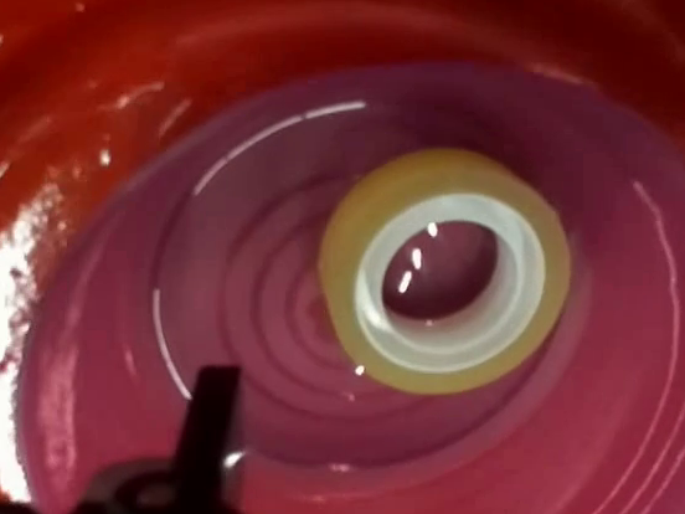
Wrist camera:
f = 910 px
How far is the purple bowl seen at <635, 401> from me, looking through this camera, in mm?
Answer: About 191 millimeters
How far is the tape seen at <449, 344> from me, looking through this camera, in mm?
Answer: About 172 millimeters
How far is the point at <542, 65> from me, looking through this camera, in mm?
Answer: About 159 millimeters
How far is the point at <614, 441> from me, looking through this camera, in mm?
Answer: About 194 millimeters
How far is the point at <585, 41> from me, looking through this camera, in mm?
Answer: About 157 millimeters
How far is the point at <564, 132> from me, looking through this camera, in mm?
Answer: About 166 millimeters
